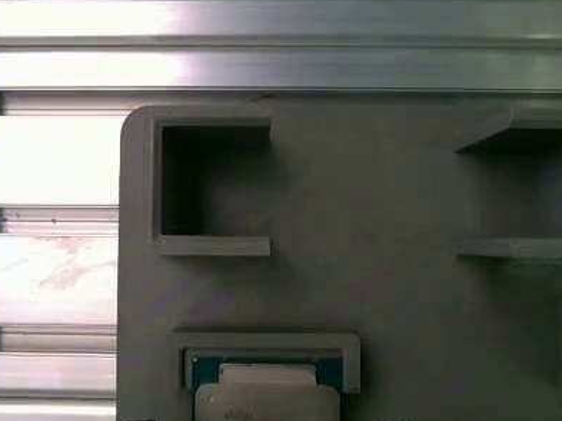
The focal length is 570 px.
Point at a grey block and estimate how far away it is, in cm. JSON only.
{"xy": [556, 173], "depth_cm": 17.0}
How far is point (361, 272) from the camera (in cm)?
18.1
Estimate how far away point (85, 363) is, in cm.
19.0
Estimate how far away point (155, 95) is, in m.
0.193
